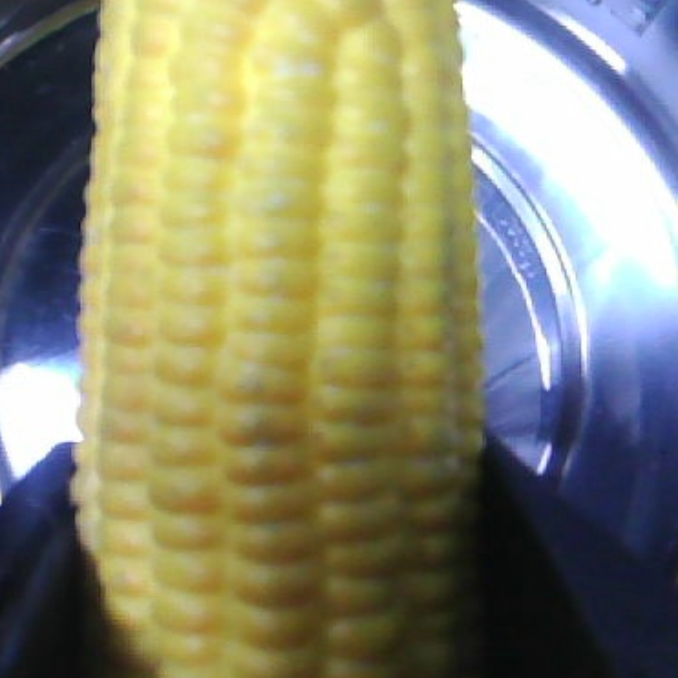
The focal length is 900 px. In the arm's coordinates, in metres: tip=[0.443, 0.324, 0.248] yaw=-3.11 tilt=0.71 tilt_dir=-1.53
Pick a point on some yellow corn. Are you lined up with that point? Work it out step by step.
Yellow corn: at (278, 296)
Going straight down, the gripper lands at: (276, 501)
Gap right in the picture ≈ 0.001 m
Gap up in the picture ≈ 0.015 m
Picture right, in the arm's axes = (cos(yaw), sin(yaw)) = (cos(-3.11), sin(-3.11)) = (-1.000, -0.032)
Picture up, in the arm's axes = (-sin(yaw), cos(yaw)) = (0.032, -1.000)
Move = gap right × picture right + gap up × picture up = 0.001 × (-1.000, -0.032) + 0.015 × (0.032, -1.000) = (-0.001, -0.015) m
Target = tip + move = (0.443, 0.324) + (-0.001, -0.015) = (0.442, 0.309) m
Distance to move = √((-0.001)² + (-0.015)²) = 0.015 m
Lined up (within 0.02 m)? 0.015 < 0.02, so yes
